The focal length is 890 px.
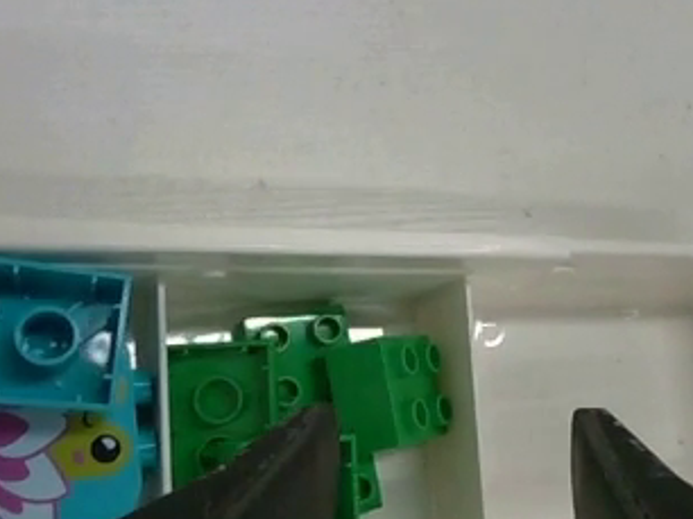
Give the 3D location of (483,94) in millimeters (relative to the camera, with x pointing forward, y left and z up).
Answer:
(324, -50, 60)

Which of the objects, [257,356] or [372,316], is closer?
[257,356]

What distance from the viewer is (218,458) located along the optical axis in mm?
246

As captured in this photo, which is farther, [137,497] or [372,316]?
[372,316]

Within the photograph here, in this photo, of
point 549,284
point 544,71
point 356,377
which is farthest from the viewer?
point 544,71

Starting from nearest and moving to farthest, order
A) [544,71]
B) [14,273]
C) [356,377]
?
[14,273]
[356,377]
[544,71]

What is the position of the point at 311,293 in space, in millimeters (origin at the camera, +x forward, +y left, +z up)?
(261, 9, -10)

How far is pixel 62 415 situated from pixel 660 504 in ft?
0.541

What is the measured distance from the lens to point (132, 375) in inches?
9.07

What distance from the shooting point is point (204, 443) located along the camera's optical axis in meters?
0.245

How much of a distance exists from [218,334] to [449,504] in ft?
0.279

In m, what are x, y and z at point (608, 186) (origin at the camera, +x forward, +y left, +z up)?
(0.332, -0.100, 0.028)

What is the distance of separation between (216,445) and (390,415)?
0.048 metres

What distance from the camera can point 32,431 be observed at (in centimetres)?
22.1

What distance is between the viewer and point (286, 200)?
0.292m

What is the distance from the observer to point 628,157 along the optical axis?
13.30 inches

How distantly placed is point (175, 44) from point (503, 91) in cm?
11.5

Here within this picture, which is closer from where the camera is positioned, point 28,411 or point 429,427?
point 28,411

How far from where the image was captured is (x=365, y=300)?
27.3cm

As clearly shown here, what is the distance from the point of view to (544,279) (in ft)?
0.886

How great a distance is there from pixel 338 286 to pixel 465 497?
0.072 m

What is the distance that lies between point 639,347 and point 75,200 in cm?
19.7

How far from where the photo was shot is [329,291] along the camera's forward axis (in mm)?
260
